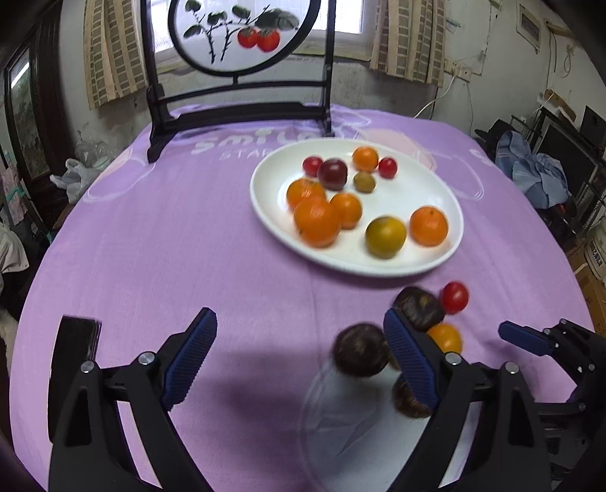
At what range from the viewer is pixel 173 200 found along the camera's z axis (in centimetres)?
27.0

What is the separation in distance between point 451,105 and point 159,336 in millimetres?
1389

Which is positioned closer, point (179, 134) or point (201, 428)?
point (201, 428)

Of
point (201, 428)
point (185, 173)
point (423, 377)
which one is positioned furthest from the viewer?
point (185, 173)

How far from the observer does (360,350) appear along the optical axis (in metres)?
0.149

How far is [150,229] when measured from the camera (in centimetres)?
23.7

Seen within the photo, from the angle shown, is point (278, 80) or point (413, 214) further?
point (278, 80)

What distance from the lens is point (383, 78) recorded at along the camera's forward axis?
2.607ft

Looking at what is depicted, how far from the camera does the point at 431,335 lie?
145 millimetres

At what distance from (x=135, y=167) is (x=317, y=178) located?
0.335 m

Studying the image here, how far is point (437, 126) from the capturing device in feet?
1.562

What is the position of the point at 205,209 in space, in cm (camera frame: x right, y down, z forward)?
(-11.2, -4.8, 26.0)

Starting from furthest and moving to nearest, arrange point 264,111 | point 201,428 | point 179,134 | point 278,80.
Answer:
point 179,134, point 264,111, point 278,80, point 201,428

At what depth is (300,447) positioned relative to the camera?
11.7 cm

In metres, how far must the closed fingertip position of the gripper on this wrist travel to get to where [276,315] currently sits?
0.059

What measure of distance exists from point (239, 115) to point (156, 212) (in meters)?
0.258

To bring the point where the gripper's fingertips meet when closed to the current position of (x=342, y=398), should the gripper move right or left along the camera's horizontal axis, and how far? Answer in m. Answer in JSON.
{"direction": "right", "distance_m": 0.031}

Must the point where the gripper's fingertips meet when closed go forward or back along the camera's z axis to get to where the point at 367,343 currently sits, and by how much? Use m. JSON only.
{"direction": "forward", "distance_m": 0.022}

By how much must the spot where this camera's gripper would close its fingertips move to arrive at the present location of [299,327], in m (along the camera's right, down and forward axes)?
(0.000, 0.027, 0.047)

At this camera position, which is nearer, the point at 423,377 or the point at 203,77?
the point at 423,377

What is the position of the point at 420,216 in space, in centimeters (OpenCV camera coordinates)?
(12.4, -3.4, 21.4)

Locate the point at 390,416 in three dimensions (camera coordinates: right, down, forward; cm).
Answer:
(6.7, 12.3, 13.0)

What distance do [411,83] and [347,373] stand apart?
1184 millimetres

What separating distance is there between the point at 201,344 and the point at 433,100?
4.213ft

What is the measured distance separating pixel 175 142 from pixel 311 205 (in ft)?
1.277

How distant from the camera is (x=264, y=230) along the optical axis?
24.1cm

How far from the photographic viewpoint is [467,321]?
6.95 inches
